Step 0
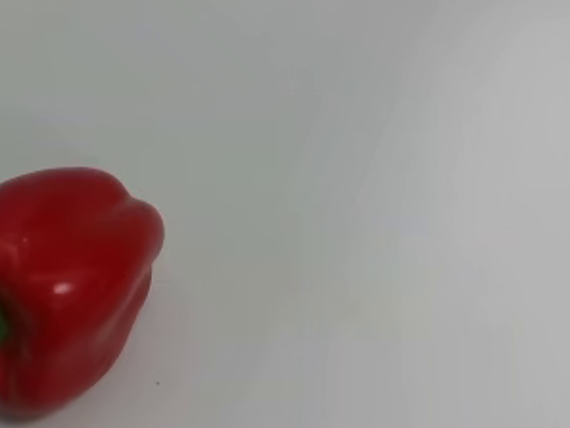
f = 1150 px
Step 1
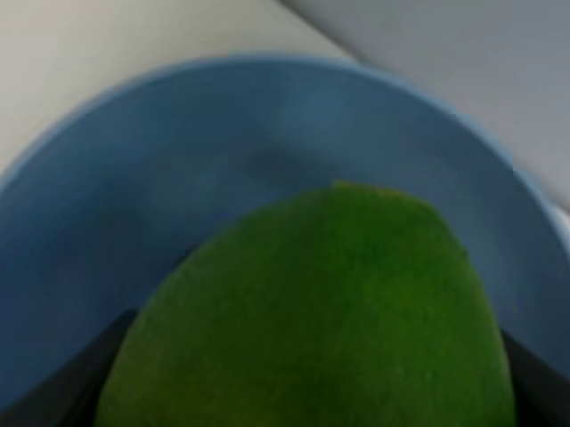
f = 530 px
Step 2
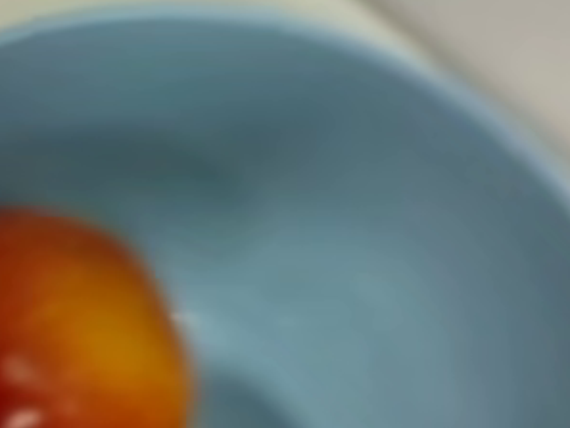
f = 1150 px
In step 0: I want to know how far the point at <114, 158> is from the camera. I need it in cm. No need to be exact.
49

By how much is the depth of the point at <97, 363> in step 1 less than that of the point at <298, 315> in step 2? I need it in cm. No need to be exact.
20

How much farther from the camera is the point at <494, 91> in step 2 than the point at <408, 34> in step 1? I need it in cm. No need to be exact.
7

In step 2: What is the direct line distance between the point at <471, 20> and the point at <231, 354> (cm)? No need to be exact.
12

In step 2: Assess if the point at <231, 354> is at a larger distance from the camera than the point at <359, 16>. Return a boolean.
false

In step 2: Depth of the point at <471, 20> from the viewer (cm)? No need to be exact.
33

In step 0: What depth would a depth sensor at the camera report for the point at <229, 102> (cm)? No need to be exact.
52

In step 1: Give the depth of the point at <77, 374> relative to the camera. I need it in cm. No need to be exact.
9

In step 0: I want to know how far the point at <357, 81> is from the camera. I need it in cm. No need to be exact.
54

